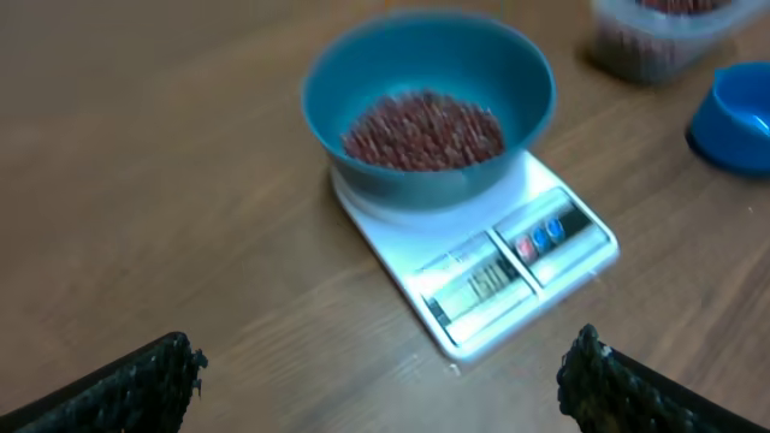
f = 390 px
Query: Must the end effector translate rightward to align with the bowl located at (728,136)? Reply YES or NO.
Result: YES
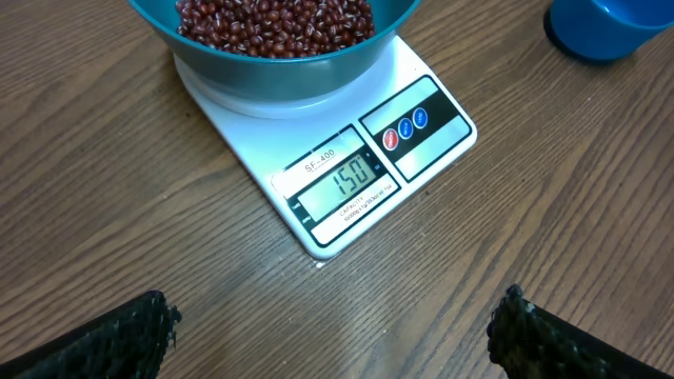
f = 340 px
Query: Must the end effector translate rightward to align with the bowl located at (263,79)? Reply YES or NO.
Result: NO
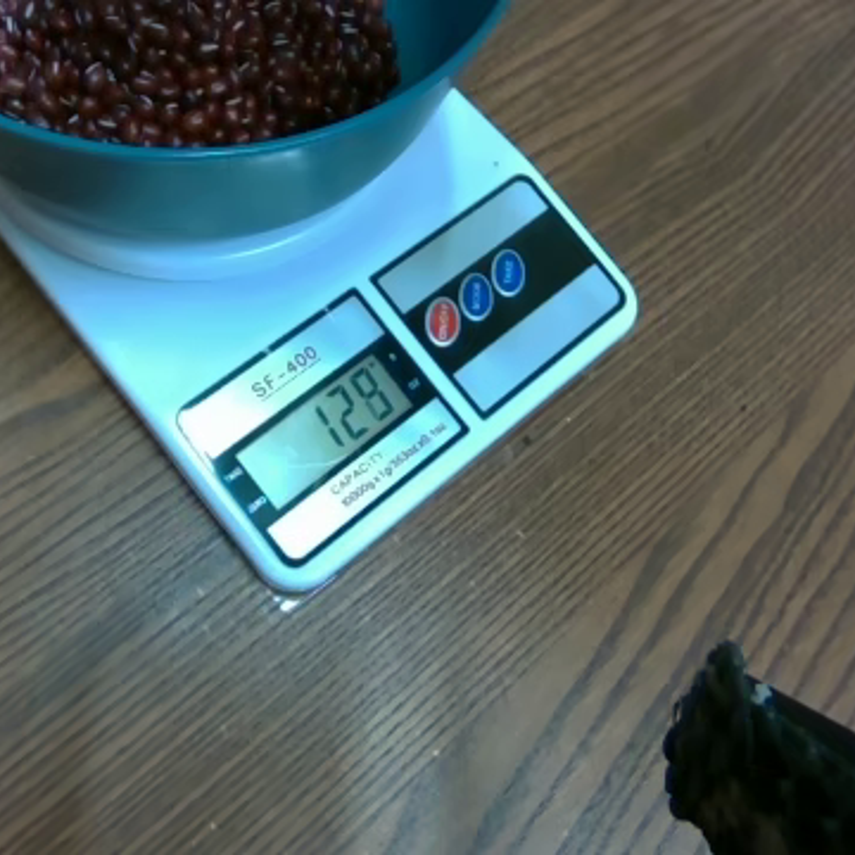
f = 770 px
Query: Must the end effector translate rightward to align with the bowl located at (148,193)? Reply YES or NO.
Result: NO
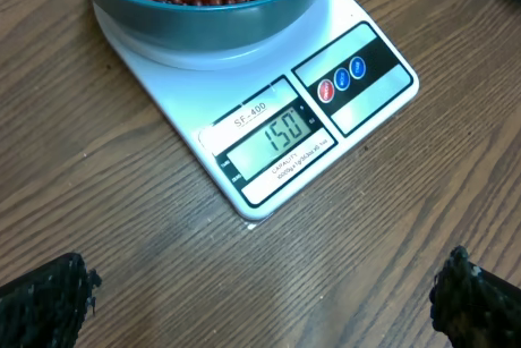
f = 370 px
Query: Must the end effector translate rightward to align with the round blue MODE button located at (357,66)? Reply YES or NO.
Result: YES
